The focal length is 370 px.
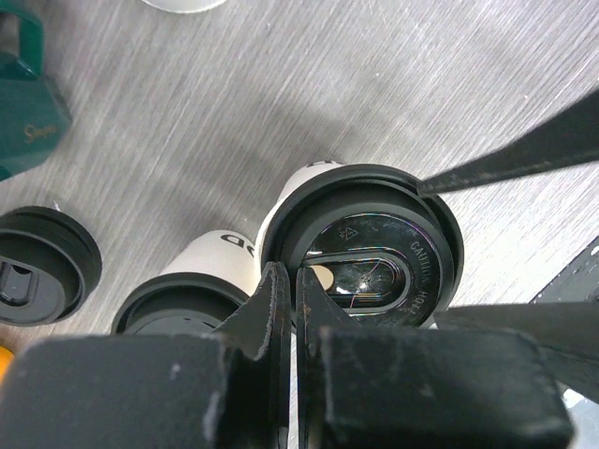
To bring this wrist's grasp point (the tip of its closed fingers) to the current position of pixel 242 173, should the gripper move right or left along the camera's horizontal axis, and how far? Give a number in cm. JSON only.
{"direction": "left", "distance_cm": 4.1}

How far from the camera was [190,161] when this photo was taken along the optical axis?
27.7 centimetres

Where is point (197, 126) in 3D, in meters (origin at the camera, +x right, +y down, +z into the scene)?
(-0.075, -0.073, 0.268)

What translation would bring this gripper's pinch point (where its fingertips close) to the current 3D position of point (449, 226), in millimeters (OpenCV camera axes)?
(65, -18, 1)

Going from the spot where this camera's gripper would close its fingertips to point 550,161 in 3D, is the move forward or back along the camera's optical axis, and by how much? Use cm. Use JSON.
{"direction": "back", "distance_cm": 5.6}

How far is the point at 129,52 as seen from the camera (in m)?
0.250

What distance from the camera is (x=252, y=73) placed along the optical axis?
0.257m

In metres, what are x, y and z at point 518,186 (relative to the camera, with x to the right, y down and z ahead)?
(0.175, -0.032, 0.291)

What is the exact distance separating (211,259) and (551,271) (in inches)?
11.52

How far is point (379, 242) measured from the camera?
0.467 feet

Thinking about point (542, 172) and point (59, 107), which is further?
point (59, 107)

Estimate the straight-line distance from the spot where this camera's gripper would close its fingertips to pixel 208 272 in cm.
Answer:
7.1

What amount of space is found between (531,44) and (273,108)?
18.7cm

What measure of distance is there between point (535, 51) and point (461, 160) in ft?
0.287

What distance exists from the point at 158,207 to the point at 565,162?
26.6cm

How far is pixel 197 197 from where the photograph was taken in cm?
28.7

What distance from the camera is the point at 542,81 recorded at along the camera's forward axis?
0.264 metres

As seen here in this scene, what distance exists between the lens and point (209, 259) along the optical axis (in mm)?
223

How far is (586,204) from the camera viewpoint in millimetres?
299

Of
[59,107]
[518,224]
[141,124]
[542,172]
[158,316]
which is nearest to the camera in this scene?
[542,172]

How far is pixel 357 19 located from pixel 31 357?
270 millimetres

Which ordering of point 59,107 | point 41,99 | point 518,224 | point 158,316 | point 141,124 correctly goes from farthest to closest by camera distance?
point 518,224
point 141,124
point 59,107
point 41,99
point 158,316

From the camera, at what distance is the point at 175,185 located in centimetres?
28.3

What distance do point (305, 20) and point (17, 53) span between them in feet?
0.583

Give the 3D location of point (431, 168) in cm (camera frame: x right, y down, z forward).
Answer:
(10.2, -4.5, 28.4)

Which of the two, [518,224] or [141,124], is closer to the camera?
[141,124]
